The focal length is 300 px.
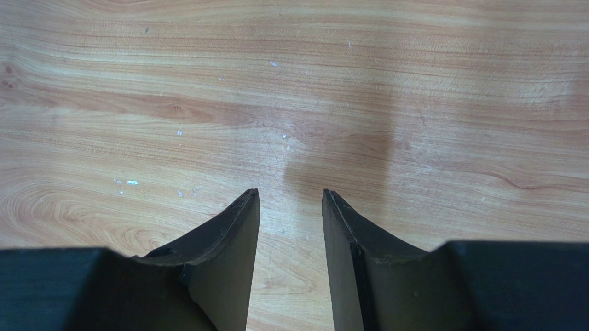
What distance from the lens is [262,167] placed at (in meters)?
0.177

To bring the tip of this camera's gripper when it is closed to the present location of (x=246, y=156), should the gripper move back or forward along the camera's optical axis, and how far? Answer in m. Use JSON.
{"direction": "forward", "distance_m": 0.029}

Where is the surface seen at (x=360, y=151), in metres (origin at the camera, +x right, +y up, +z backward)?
(0.038, 0.007, -0.161)

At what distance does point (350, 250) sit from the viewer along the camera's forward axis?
7.4cm

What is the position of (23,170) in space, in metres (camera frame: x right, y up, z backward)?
(-0.209, -0.005, -0.230)

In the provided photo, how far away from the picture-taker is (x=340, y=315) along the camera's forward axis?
9.4 centimetres

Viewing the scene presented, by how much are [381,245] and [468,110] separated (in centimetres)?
10.3

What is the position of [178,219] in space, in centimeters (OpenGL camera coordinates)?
(-7.6, -3.7, -20.0)

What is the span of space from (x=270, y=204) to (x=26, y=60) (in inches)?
7.98

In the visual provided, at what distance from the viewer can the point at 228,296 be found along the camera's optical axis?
8.0cm

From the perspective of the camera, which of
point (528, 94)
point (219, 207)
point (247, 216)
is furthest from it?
point (219, 207)

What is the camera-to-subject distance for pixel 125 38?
0.184 m

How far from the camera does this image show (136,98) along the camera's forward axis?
19.1 cm

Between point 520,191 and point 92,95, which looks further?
point 92,95

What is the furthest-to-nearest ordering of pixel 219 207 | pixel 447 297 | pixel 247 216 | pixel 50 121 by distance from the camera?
pixel 50 121 → pixel 219 207 → pixel 247 216 → pixel 447 297

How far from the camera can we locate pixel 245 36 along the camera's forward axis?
0.165 m

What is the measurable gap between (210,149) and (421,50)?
0.422 ft

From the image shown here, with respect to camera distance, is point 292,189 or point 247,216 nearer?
point 247,216

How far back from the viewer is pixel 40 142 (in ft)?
0.721

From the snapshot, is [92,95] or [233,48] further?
[92,95]

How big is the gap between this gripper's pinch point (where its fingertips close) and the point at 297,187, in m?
0.025

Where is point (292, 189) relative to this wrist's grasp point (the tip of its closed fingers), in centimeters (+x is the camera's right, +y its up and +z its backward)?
(0.2, 0.3, -2.5)

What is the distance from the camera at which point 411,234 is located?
0.162m

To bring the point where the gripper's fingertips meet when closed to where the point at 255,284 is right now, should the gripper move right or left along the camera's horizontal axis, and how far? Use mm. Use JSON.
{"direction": "left", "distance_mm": 23}

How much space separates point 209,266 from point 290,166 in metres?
0.112

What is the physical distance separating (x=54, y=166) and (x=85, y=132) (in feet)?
0.144

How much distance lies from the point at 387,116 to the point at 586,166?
0.092 meters
